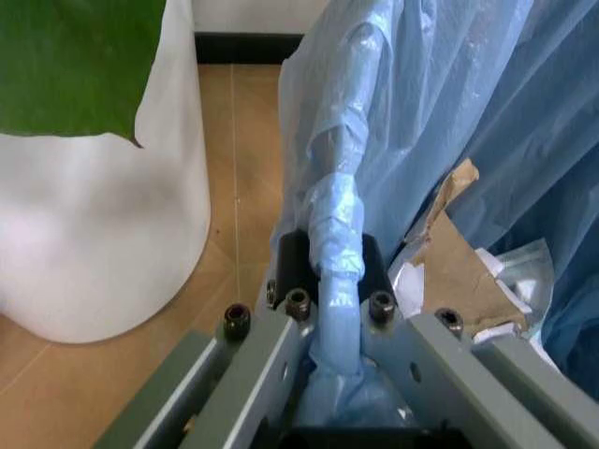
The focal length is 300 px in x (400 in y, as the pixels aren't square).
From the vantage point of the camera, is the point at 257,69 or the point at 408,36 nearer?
the point at 408,36

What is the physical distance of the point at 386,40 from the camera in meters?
0.103

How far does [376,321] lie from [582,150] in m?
0.167

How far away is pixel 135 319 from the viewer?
0.452 m

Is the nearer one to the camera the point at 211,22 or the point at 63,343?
the point at 63,343

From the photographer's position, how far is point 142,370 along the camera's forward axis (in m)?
0.449

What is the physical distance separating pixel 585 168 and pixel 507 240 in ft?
0.174

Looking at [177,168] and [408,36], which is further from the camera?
[177,168]

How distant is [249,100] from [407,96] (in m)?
0.642

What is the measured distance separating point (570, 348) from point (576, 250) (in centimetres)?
5.3

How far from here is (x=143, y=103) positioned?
28.4 cm

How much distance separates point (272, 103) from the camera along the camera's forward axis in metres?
0.719

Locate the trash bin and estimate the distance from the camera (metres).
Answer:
(486,140), 0.180 metres

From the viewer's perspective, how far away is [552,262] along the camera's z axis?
198 mm

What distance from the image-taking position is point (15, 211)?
0.858 ft

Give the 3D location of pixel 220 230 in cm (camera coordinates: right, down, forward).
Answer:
(-14.1, 0.6, 56.4)

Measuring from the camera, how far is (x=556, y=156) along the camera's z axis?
17.5 cm

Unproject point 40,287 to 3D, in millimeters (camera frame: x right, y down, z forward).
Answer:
(-290, 52, 342)
